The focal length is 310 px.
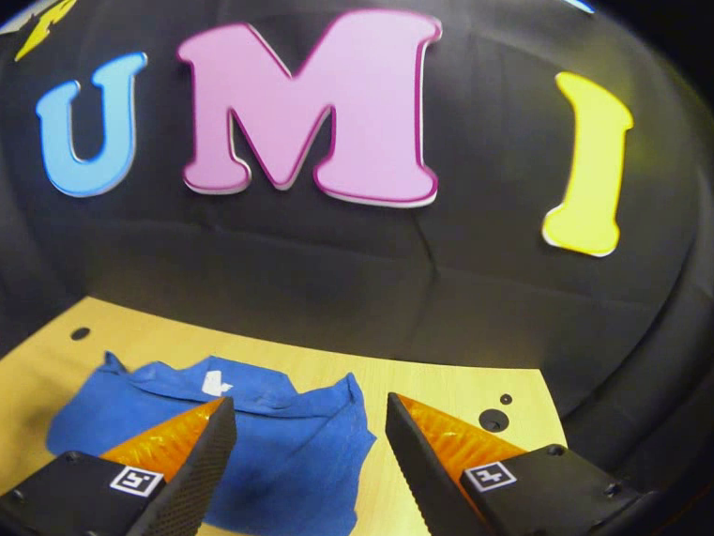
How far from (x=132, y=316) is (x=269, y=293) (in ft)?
1.376

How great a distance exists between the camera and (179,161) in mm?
389

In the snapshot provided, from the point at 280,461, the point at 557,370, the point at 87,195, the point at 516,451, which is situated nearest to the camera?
the point at 516,451

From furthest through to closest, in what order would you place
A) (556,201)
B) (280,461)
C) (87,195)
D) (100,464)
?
(87,195) → (556,201) → (280,461) → (100,464)

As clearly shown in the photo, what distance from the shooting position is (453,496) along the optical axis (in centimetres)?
6.2

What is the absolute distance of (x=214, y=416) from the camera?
106 mm

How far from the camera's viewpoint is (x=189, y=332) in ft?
1.861

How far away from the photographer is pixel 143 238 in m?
0.471

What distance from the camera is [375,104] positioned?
33.2cm

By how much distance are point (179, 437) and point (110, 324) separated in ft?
2.341

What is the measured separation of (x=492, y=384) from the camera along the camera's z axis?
49.2cm

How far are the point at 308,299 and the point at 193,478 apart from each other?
44.3 cm

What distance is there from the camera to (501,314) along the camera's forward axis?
1.567 feet

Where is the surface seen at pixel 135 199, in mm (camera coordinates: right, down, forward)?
(-387, -149, 420)

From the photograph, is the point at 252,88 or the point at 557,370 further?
the point at 557,370

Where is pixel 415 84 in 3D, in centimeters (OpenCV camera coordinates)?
(8.4, -26.1, 30.9)

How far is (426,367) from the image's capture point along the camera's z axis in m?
0.536

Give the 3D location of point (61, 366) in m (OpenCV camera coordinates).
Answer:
(-0.626, 0.236, 0.376)

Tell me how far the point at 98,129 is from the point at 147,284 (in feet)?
1.293

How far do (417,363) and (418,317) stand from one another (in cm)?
12.0

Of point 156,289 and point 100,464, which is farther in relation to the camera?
point 156,289

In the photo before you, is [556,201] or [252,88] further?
[556,201]

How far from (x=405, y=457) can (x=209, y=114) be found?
476 mm
